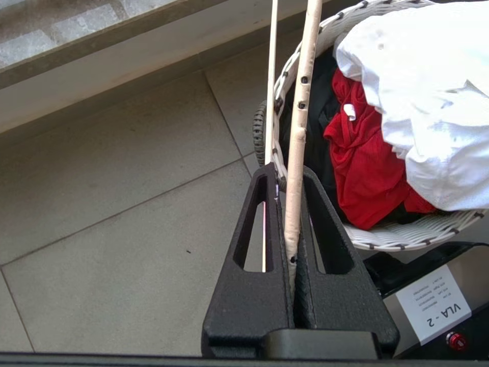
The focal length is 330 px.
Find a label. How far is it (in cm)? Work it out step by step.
Position in the image: (436, 306)
Edge pixels: (408, 319), (460, 290)
Span in pixels = √((460 - 408)² + (319 - 290)²) = 60 px
True span ≈ 9.8 cm
Distance = focal length · true span / span in pixels = 330 · 9.8 / 60 = 53.9 cm
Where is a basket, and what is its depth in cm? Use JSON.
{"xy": [411, 235], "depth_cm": 49.0}
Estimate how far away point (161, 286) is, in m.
0.746
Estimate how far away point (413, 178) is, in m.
0.401
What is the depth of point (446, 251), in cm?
55.8
